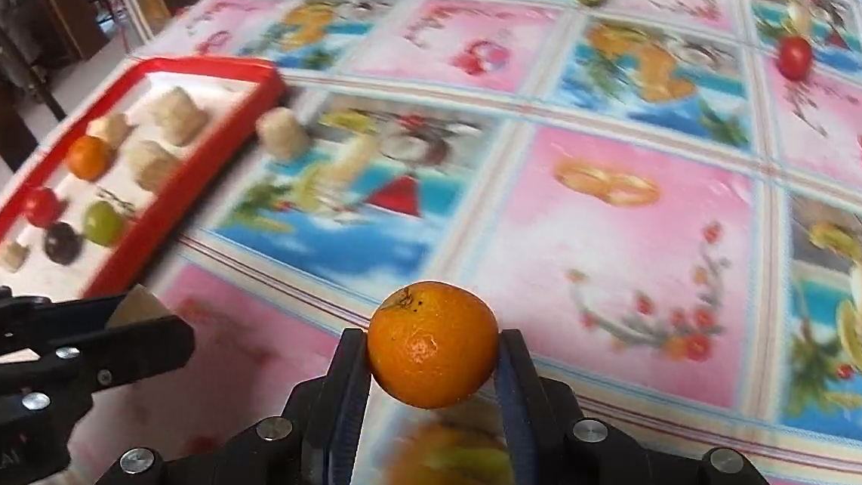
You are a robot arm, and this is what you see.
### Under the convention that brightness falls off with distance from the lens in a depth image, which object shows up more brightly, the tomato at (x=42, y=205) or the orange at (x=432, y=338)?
The orange

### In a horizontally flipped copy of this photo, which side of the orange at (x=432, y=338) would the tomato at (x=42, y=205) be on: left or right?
Right

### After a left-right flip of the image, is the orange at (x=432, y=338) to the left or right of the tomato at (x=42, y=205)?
Left

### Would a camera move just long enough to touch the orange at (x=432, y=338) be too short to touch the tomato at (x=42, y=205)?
Yes

